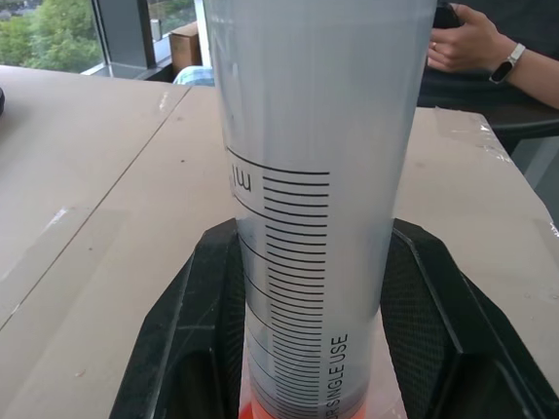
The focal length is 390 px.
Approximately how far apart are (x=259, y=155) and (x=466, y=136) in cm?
39.2

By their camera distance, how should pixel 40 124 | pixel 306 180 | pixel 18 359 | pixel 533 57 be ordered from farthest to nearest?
pixel 533 57, pixel 40 124, pixel 18 359, pixel 306 180

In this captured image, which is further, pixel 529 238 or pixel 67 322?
pixel 529 238

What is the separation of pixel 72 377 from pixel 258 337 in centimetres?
12.1

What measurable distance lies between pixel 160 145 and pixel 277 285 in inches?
11.32

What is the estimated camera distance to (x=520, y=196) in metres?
0.32

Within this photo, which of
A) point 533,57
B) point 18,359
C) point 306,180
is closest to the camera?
point 306,180

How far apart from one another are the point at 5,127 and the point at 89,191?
141 mm

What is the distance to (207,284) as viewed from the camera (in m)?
0.07

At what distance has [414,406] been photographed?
2.78 inches

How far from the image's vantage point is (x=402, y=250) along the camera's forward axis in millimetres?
77

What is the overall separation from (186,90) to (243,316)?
0.39 metres

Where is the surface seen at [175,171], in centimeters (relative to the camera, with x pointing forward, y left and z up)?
(30.6, 8.3, 3.1)

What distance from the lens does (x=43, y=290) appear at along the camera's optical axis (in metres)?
0.20

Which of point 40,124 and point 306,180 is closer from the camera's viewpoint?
point 306,180

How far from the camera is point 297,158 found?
0.06m

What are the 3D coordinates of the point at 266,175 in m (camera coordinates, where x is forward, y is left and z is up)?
(0.064, 0.002, 0.006)

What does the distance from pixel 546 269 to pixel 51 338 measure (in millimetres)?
301

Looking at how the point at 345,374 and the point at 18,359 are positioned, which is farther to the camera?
the point at 18,359

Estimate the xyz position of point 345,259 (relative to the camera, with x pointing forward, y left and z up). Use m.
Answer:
(0.071, -0.012, -0.009)

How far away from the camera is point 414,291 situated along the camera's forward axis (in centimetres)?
7.1

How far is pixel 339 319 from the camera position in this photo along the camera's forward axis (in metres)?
0.08

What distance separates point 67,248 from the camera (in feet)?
0.74
